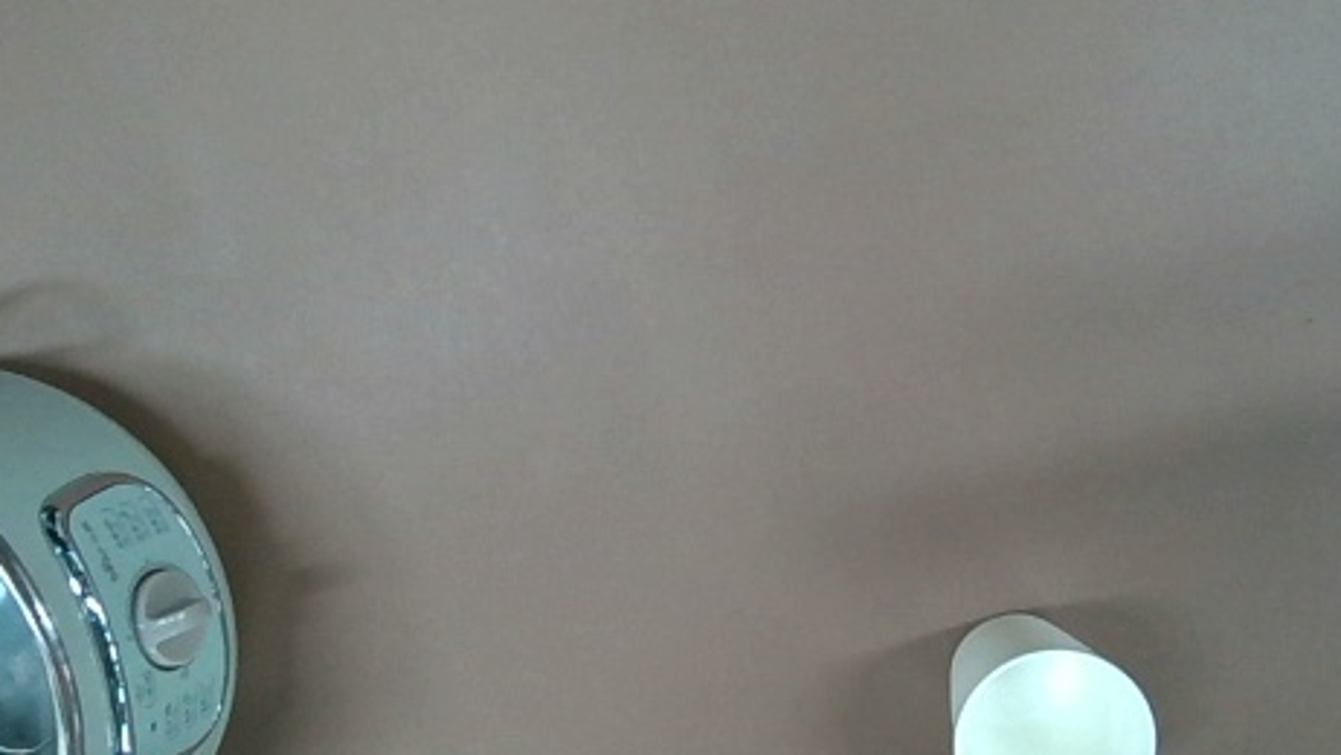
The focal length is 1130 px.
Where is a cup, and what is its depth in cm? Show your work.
Position in the image: (1052, 727)
Endpoints: (953, 725), (1153, 725)
Apparent size = 1153 - 953 = 200 px
Real size ≈ 7.6 cm
Distance from the camera = focal length · real size / apparent size = 1130 · 7.6 / 200 = 42.9 cm
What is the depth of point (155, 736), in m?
0.447
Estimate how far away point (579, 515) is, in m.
0.515
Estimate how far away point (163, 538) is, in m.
0.465
